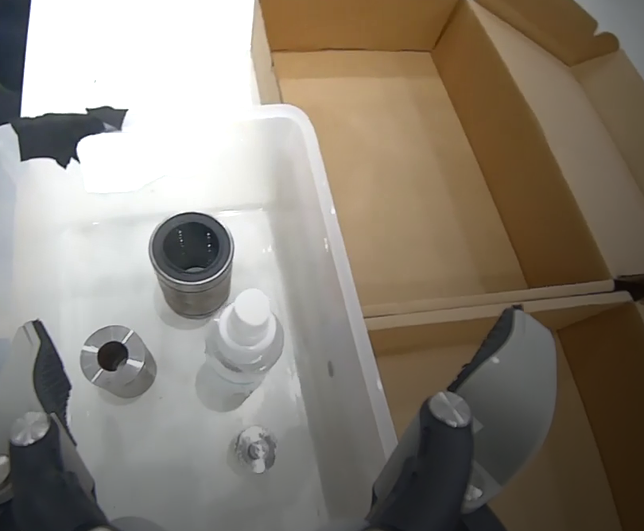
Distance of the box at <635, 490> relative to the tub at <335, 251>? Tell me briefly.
approx 28.3cm
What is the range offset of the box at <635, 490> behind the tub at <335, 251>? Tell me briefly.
by 6.3cm
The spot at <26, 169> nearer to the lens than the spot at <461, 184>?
Yes.
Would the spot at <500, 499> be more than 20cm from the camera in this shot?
Yes.
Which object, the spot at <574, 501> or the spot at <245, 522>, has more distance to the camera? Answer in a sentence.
The spot at <574, 501> is farther.
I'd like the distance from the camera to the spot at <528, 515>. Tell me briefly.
26.9cm or so.
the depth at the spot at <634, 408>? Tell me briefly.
Around 28.2cm.
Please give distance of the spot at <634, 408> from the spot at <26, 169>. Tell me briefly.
roughly 44.5cm
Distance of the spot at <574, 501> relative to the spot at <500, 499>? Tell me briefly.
roughly 6.1cm
